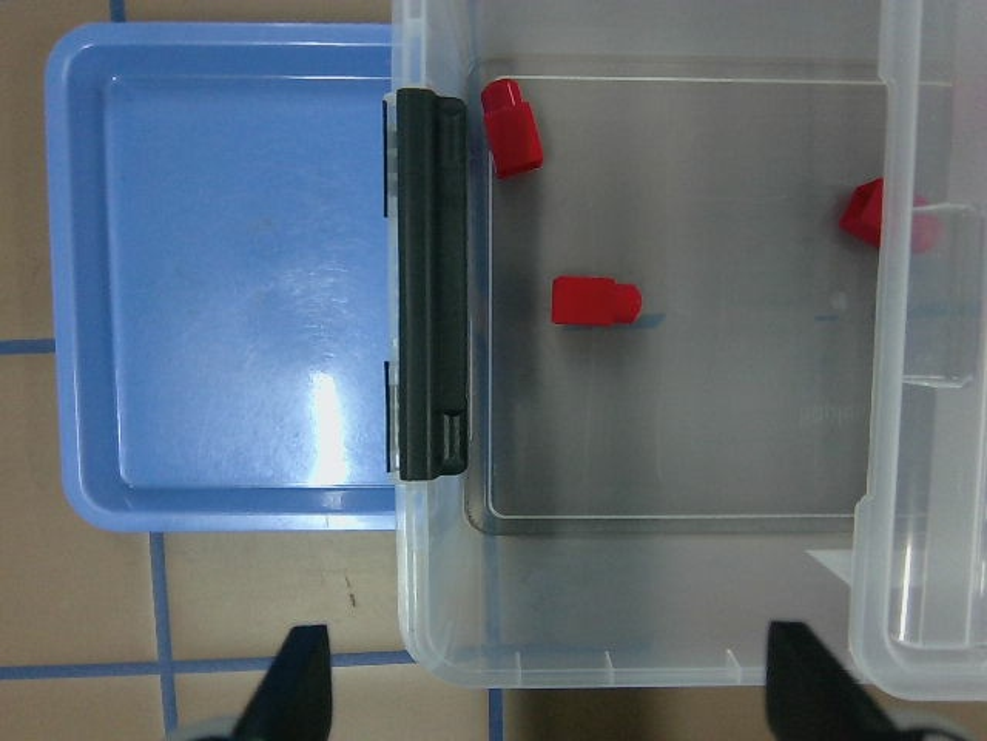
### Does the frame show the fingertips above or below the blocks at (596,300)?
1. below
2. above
1.

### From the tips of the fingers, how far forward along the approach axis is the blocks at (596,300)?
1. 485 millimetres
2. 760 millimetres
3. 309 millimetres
3.

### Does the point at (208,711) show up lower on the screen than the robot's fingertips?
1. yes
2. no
1.

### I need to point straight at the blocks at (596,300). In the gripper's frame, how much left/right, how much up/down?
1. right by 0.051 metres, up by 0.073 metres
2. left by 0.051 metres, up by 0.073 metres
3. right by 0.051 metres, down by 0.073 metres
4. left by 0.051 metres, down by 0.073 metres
1.

